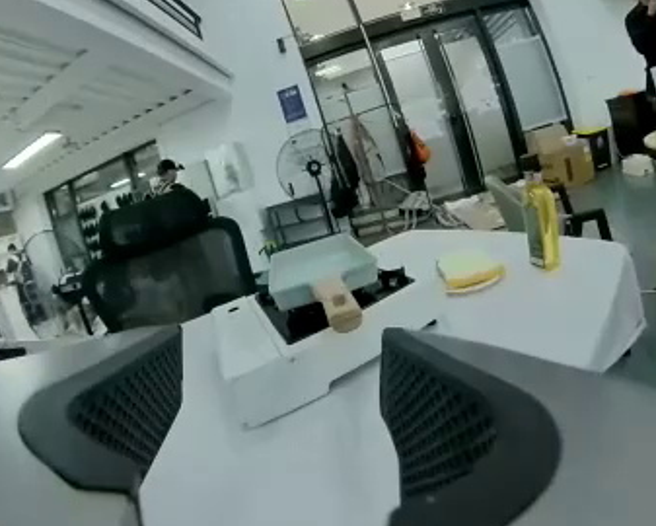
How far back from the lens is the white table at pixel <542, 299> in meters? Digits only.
0.431
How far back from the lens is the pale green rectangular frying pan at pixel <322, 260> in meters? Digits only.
0.513
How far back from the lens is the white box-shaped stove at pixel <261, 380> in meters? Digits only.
0.361
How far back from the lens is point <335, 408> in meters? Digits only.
0.373
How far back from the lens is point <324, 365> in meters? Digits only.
0.388
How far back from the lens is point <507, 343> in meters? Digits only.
0.381
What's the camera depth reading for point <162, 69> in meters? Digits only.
2.006
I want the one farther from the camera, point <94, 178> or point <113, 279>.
point <94, 178>
